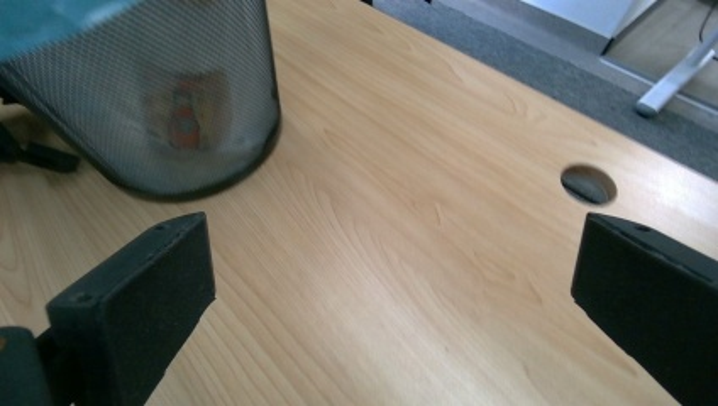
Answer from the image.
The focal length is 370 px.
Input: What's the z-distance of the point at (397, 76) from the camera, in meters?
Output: It's about 0.440 meters away.
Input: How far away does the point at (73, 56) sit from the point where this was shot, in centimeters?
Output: I'd say 21.5 centimeters.
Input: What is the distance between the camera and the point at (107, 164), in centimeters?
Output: It's about 30.8 centimeters away.
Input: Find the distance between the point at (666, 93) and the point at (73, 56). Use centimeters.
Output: Straight line: 162.2 centimeters.
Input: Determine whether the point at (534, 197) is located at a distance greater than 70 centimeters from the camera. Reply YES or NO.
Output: NO.
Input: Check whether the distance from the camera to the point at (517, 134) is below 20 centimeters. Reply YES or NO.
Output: NO.
